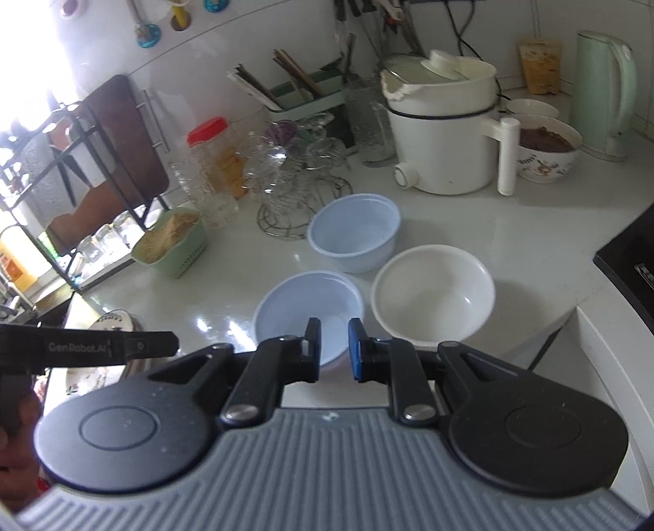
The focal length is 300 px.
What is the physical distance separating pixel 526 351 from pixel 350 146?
48.9 centimetres

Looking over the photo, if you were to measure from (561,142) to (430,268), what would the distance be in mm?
355

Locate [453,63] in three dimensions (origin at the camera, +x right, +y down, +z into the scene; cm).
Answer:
(16.8, -25.9, 33.3)

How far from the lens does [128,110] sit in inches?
18.91

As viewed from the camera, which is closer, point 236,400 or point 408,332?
point 236,400

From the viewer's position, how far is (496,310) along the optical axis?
28.3 centimetres

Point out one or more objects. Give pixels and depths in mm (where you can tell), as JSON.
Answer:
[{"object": "filled patterned bowl", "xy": [546, 149]}, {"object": "white bowl", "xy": [433, 294], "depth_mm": 319}, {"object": "green kettle", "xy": [605, 90]}]

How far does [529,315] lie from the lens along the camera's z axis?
0.264m

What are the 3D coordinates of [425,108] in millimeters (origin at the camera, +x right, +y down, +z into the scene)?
(119, -181, 340)

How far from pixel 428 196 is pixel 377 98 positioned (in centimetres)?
18.4

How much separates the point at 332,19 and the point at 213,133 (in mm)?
353

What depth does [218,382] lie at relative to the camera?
71 millimetres

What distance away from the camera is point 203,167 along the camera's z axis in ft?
1.616

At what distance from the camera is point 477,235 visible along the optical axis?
363 millimetres

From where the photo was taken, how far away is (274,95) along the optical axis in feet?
1.843

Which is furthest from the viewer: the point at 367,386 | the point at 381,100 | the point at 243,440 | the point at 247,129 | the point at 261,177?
the point at 247,129

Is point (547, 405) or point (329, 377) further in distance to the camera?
point (329, 377)

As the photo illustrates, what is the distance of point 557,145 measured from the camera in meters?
0.374
